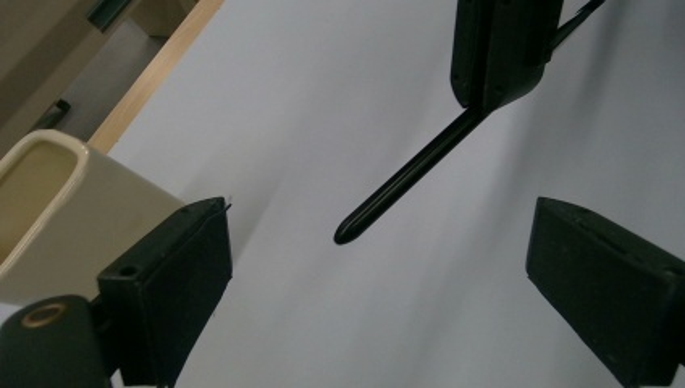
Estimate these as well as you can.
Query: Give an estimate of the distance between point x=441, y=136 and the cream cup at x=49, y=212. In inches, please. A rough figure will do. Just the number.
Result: 7
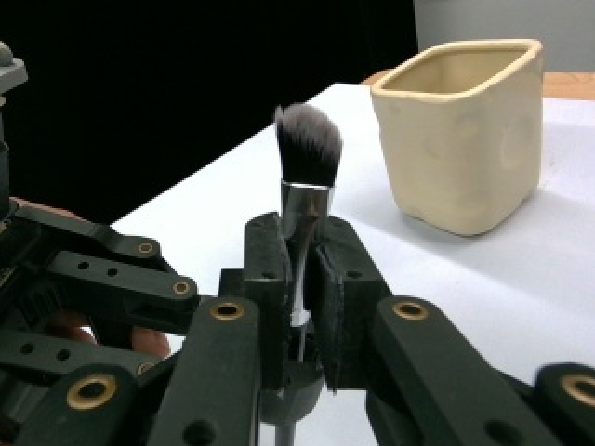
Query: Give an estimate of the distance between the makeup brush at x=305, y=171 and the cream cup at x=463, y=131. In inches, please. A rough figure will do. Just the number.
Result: 7
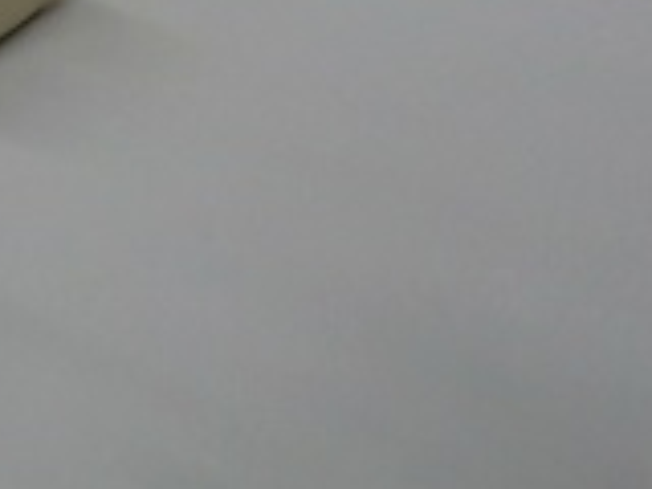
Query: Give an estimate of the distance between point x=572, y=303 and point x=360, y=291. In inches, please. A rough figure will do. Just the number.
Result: 2
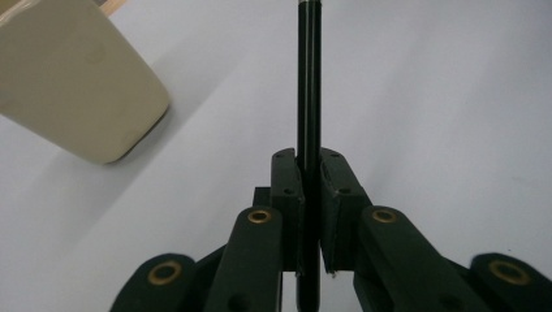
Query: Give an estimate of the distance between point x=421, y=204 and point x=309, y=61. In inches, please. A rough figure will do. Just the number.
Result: 4
